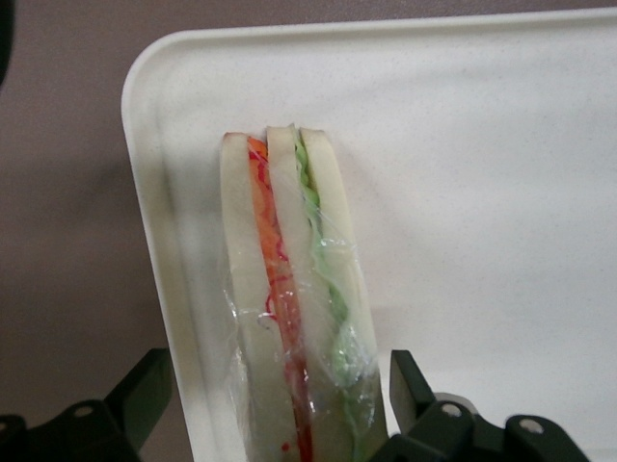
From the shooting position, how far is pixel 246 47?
0.158 m

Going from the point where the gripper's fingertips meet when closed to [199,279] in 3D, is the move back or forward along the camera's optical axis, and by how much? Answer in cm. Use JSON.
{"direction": "forward", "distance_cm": 2.8}

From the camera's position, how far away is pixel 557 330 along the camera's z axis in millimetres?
204

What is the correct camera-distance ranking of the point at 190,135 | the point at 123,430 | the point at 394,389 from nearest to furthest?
the point at 123,430 < the point at 394,389 < the point at 190,135

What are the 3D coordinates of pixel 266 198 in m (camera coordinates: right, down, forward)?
(-0.017, -0.015, 0.147)

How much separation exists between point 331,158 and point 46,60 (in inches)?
5.12

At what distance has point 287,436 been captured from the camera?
126 millimetres

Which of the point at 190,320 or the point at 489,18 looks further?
the point at 190,320

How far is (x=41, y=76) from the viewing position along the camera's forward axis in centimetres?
16.3

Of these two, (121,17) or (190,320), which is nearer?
(121,17)

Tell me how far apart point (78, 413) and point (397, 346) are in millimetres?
153

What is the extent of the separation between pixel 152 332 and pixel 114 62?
0.448 feet

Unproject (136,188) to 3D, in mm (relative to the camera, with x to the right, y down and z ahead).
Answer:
(-82, -22, 174)

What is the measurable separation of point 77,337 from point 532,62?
26.5cm

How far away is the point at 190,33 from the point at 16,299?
0.166m

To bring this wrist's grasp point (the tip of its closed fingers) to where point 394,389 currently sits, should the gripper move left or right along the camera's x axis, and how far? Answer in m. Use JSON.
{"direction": "right", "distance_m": 0.043}

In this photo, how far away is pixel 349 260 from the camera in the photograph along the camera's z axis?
5.59 inches

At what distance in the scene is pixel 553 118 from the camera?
0.551 feet

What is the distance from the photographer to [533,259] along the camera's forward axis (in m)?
0.190

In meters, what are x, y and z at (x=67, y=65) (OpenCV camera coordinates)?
(-0.106, -0.074, 0.162)

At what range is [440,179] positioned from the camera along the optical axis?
0.578ft

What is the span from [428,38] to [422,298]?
0.124 meters

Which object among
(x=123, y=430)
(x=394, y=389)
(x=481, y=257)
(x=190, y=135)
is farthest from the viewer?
(x=481, y=257)

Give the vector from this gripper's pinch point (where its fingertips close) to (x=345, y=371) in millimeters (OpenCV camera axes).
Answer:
(24, -6, -34)

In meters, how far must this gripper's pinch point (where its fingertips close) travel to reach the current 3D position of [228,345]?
0.052

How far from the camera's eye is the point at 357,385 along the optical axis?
0.424ft

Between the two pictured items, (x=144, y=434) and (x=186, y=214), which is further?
(x=186, y=214)
